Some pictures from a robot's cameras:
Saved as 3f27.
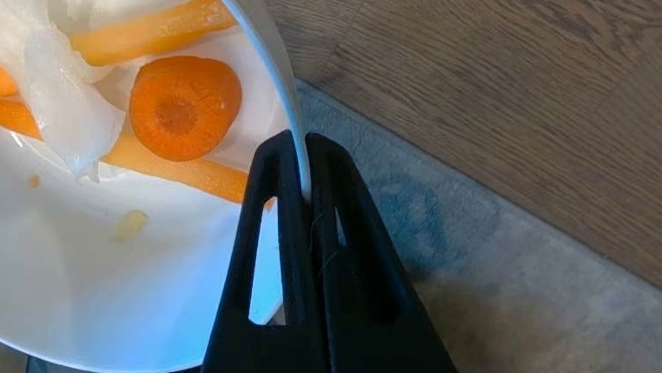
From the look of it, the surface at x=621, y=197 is 760 mm from the camera.
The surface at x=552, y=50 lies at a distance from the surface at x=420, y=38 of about 150 mm.
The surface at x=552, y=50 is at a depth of 677 mm.
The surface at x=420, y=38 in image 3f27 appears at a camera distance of 677 mm.
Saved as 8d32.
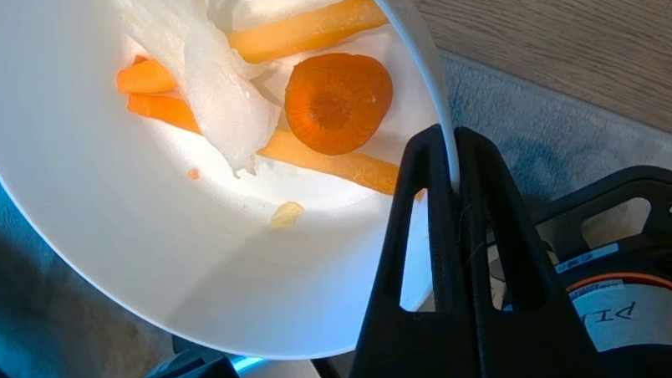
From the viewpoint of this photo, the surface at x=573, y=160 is 724 mm away.
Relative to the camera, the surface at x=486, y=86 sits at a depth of 726 mm.
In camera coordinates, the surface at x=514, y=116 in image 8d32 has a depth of 729 mm.
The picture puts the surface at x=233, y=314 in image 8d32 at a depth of 175 mm.
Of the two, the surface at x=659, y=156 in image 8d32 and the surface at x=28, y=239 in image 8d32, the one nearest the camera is the surface at x=659, y=156 in image 8d32.
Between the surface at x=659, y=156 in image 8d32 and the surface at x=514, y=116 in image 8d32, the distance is 205 mm.
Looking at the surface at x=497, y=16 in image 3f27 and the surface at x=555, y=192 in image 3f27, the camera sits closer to the surface at x=497, y=16 in image 3f27.
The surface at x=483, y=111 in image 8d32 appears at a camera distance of 740 mm.
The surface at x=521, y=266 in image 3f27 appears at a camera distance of 816 mm.
